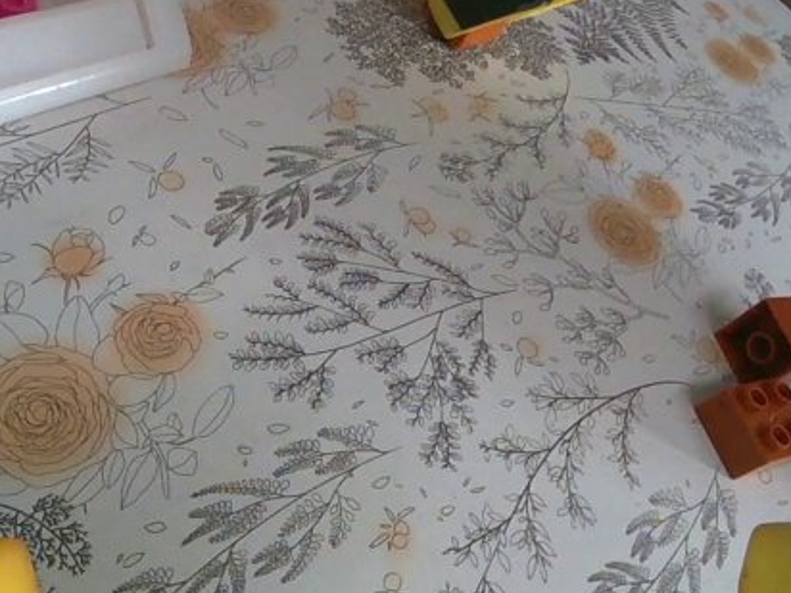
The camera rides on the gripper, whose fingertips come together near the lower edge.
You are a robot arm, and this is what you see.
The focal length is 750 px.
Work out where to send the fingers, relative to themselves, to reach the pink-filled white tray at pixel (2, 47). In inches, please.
Your fingertips get to the pink-filled white tray at pixel (2, 47) if you move the hand 4.5 in left, 1.7 in up and 6.5 in forward.

